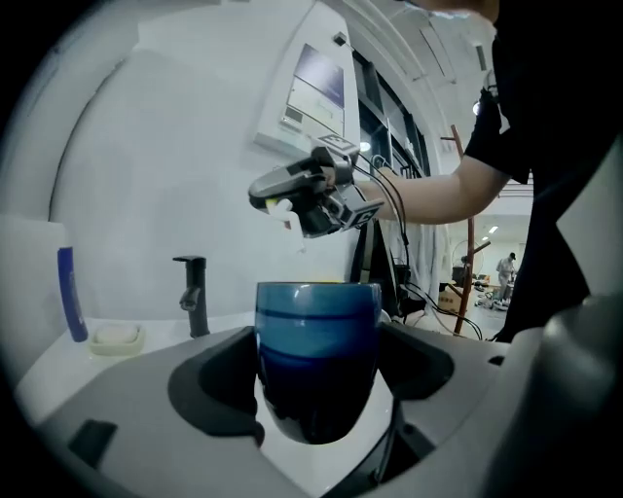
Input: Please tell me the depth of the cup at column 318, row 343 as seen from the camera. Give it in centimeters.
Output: 6.8 centimeters
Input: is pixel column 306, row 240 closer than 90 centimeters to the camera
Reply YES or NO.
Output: YES
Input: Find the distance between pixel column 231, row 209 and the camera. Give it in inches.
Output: 14.8 inches
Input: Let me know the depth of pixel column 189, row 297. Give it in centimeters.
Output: 18.9 centimeters
